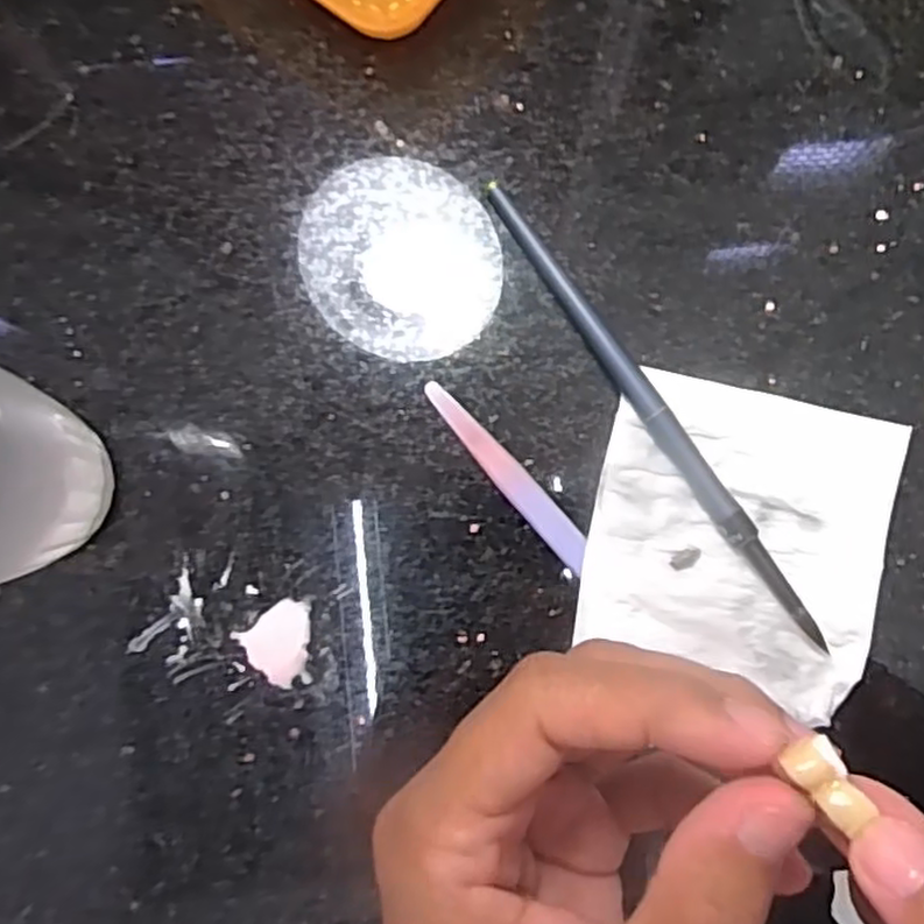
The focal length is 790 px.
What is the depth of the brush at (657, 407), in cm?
23.3
